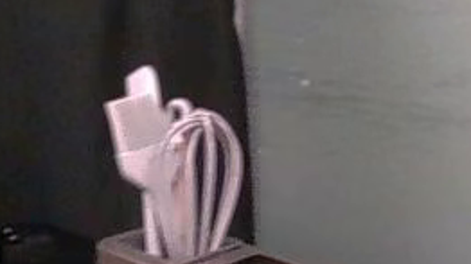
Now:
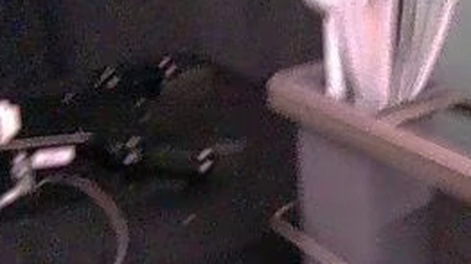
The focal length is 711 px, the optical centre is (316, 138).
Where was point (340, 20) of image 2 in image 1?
[153, 194]
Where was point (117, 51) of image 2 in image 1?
out of view
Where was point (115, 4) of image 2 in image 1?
out of view
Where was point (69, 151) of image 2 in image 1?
out of view
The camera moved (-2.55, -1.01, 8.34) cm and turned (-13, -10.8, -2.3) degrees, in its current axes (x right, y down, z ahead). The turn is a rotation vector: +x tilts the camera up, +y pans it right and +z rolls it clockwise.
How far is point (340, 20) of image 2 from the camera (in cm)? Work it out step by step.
In image 1: (153, 194)
Lens distortion: small
Without the rotation = (153, 194) rotated by (13, 10.8, 2.3) degrees = (291, 28)
Disparity in x = 291 - 340 = -49 px
Pixels from centre = 291 - 316 = -25 px
Depth = (focal length × move right - pixels from centre × move ahead) / disparity = (711 × (-2.55) - (-25) × 8.34) / (-49) = (-1813.05 - (-208.5)) / (-49) = -1604.55 / (-49) = 32.7 cm
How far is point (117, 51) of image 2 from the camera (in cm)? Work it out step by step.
In image 1: out of view, so can't triangulate
Estimated depth ≈ 88.8 cm
